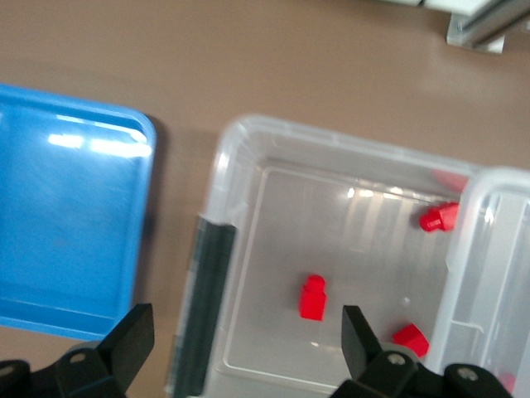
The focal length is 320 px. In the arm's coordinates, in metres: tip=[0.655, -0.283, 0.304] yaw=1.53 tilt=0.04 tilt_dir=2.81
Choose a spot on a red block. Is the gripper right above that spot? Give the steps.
Red block: pixel (311, 306)
Spot straight below the gripper: (258, 235)
Gap right in the picture ≈ 0.072 m
Gap up in the picture ≈ -0.093 m
Picture right, in the arm's axes = (cos(yaw), sin(yaw)) = (cos(1.53), sin(1.53)) = (0.041, 0.999)
Picture up, in the arm's axes = (-sin(yaw), cos(yaw)) = (-0.999, 0.041)
Move = gap right · picture right + gap up · picture up = 0.072 · (0.041, 0.999) + (-0.093) · (-0.999, 0.041) = (0.096, 0.068) m
New position = tip + move = (0.655, -0.283) + (0.096, 0.068) = (0.751, -0.215) m
Length of the move = √(0.096² + 0.068²) = 0.118 m
Lined up (within 0.02 m)? 0.118 ≥ 0.02, so no
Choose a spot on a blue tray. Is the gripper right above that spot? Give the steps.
Blue tray: pixel (76, 157)
Spot straight below the gripper: (258, 235)
Gap right in the picture ≈ -0.257 m
Gap up in the picture ≈ 0.117 m
Picture right, in the arm's axes = (cos(yaw), sin(yaw)) = (cos(1.53), sin(1.53)) = (0.041, 0.999)
Picture up, in the arm's axes = (-sin(yaw), cos(yaw)) = (-0.999, 0.041)
Move = gap right · picture right + gap up · picture up = -0.257 · (0.041, 0.999) + 0.117 · (-0.999, 0.041) = (-0.127, -0.252) m
New position = tip + move = (0.655, -0.283) + (-0.127, -0.252) = (0.528, -0.535) m
Length of the move = √((-0.127)² + (-0.252)²) = 0.282 m
Lined up (within 0.02 m)? 0.282 ≥ 0.02, so no
